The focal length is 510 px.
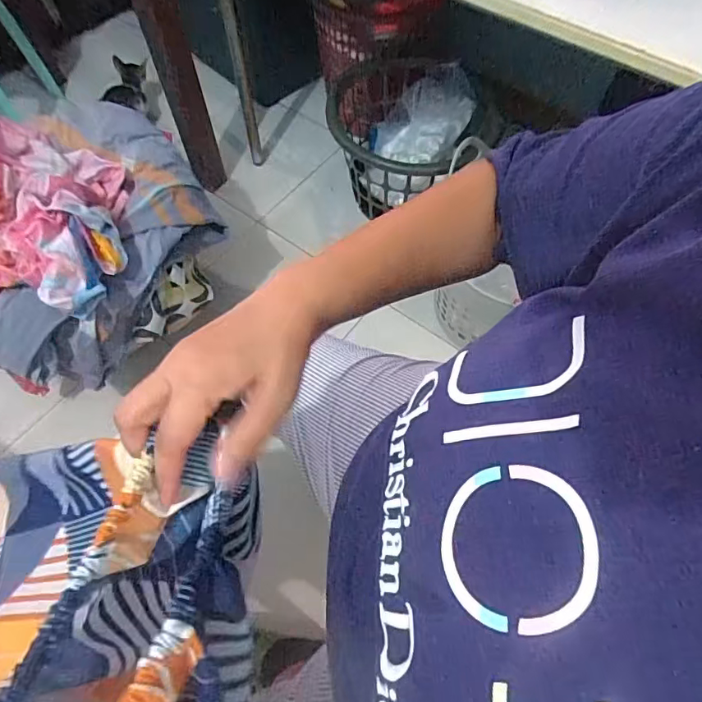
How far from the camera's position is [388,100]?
4.034ft

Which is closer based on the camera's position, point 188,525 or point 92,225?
point 188,525

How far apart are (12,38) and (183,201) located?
0.93m

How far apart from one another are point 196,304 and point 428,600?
825 millimetres

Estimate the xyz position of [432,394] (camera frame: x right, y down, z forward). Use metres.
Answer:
(0.046, 0.024, 0.295)

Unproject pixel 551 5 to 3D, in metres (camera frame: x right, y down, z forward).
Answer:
(0.273, -0.474, 0.674)

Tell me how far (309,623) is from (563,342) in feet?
2.73

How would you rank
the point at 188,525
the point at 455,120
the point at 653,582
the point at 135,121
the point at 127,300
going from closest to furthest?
the point at 653,582, the point at 188,525, the point at 127,300, the point at 135,121, the point at 455,120

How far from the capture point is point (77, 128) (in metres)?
0.92

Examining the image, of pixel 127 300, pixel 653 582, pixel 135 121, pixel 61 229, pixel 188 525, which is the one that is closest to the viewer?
pixel 653 582

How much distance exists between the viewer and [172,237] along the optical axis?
0.88 metres

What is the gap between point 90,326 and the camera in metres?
0.83

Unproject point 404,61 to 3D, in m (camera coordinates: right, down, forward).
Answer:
(0.122, -0.674, 1.148)

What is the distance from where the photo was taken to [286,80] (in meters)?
1.38

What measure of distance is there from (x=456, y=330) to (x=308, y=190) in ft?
2.02

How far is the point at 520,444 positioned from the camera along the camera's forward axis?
0.24m

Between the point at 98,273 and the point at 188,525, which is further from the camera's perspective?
the point at 98,273

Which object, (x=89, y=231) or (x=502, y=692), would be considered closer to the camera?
(x=502, y=692)

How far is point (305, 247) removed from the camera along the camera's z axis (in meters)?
1.33

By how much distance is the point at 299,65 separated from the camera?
4.303ft

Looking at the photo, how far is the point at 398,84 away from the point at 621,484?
1.21 m

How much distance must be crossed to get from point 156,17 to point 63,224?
0.65 metres

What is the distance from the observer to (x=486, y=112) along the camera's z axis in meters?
1.25
